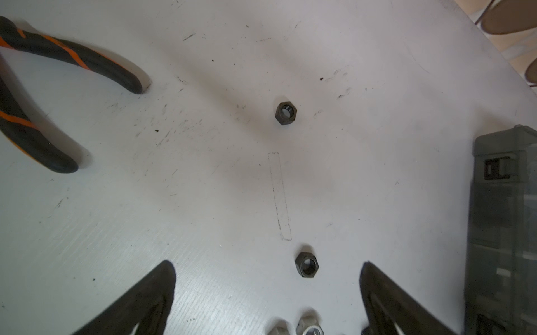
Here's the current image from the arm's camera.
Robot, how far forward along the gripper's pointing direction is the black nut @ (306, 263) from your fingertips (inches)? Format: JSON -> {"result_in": 2.9}
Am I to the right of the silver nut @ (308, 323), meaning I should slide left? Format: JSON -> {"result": false}
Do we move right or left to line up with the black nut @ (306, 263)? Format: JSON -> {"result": "right"}
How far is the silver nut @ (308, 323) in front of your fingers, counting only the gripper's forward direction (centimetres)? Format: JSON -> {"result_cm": 4.0}
